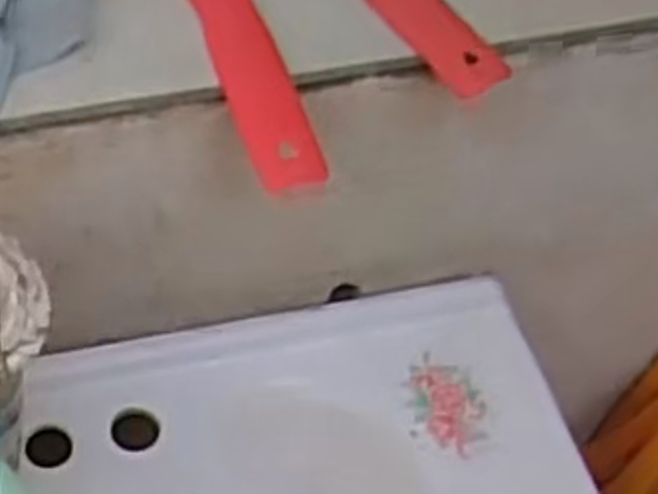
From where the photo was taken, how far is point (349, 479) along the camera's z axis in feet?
2.308

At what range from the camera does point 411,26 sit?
59.3cm

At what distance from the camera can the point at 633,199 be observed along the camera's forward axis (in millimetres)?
762

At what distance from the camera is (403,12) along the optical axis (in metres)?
0.596

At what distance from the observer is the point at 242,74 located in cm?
56.5

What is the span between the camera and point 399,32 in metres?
0.593

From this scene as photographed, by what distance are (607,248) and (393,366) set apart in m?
0.162

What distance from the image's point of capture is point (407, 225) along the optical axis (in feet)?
2.370

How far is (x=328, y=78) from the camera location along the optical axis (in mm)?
580

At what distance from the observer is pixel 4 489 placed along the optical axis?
0.540 m

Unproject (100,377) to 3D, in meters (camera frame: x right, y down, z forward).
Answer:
(-0.134, 0.077, 0.707)

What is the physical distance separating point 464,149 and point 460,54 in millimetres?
89

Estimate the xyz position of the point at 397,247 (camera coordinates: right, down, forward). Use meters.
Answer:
(0.039, 0.000, 0.746)

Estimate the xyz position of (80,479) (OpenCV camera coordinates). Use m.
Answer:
(-0.140, 0.131, 0.678)

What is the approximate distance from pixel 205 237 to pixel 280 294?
0.318 ft

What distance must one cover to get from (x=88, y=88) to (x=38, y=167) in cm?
4.8

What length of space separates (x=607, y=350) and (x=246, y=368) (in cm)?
33.1

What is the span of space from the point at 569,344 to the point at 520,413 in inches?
6.94
